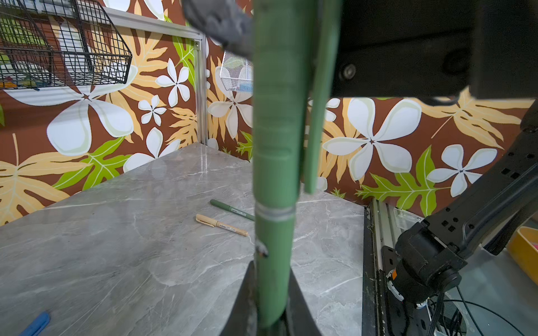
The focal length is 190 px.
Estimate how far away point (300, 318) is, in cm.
6.2
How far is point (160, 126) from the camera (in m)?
0.663
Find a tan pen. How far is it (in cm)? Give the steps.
Position in the image: (204, 219)
Edges: (195, 217), (247, 235)
Apparent span = sqrt((247 - 195)^2 + (235 - 217)^2) = 55 px
Physical span ≈ 13.7 cm
Depth = focal length * physical span / apparent span = 190 * 13.7 / 55 = 47.3 cm
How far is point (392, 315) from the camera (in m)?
0.338
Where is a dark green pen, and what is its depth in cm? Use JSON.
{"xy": [217, 203], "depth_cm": 52.0}
